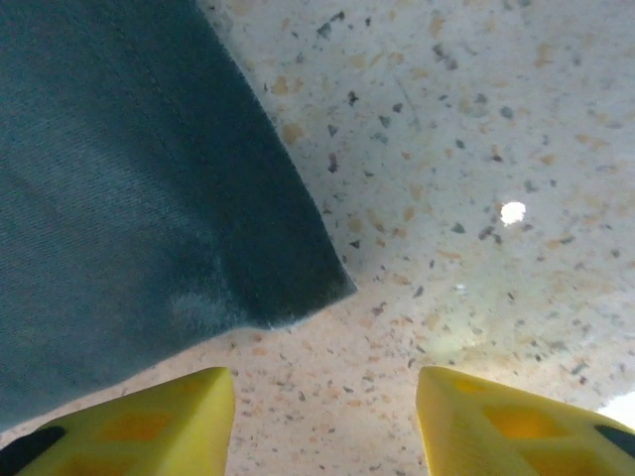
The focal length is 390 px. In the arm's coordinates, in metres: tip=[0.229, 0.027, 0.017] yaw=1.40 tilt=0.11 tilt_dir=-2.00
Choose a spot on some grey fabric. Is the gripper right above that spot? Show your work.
Grey fabric: at (162, 228)
Where the gripper would land: (328, 359)
Error right in the picture ≈ -0.038 m
Error up in the picture ≈ 0.036 m
Picture right, in the arm's axes = (cos(yaw), sin(yaw)) = (cos(1.40), sin(1.40)) = (0.170, 0.985)
Picture up, in the arm's axes = (-sin(yaw), cos(yaw)) = (-0.985, 0.170)
Move = error right · picture right + error up · picture up = -0.038 · (0.170, 0.985) + 0.036 · (-0.985, 0.170) = (-0.042, -0.031) m
Goal = tip + move = (0.229, 0.027) + (-0.042, -0.031) = (0.187, -0.004) m
Length of the move = √((-0.042)² + (-0.031)²) = 0.052 m
Lined up (within 0.02 m)? 0.052 ≥ 0.02, so no
